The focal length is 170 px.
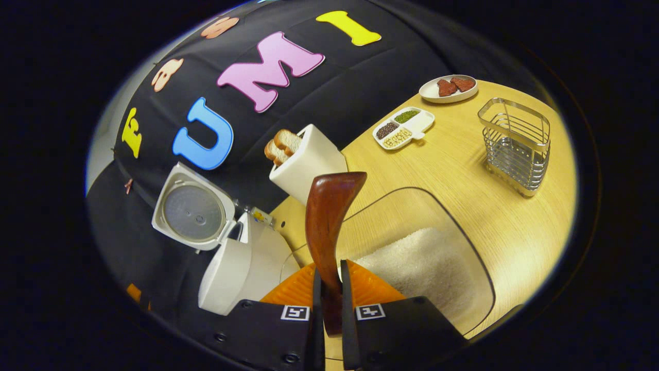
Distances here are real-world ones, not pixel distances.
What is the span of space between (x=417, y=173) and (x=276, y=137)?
0.311 meters

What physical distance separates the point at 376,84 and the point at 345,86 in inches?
4.94

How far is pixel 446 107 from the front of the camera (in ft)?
1.011

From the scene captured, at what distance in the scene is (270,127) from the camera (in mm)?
583

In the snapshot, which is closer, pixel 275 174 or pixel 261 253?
pixel 261 253

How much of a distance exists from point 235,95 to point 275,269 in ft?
2.242

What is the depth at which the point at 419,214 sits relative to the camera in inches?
9.22

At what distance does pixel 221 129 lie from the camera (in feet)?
1.758

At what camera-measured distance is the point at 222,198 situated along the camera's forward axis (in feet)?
1.248

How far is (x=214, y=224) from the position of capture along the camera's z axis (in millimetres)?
391

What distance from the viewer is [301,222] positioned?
490mm

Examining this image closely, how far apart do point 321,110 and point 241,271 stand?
61.9 cm

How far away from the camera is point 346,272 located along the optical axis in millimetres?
113

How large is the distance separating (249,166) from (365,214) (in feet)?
1.842

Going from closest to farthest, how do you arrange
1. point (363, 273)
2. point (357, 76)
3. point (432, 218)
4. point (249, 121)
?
point (363, 273)
point (432, 218)
point (357, 76)
point (249, 121)

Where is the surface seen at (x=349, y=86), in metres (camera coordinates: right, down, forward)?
(0.072, -0.444, 0.516)

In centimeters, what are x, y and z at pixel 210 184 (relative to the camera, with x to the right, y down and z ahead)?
(-31.5, -1.5, 35.2)

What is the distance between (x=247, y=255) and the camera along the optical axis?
21.4 cm

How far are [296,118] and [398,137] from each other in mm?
402

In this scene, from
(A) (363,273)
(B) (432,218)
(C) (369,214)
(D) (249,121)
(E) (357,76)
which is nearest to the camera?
(A) (363,273)

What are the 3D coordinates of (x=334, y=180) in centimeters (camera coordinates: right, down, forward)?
(0.2, -0.5, 8.8)

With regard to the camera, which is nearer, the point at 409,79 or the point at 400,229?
the point at 400,229

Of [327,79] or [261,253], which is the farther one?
[327,79]
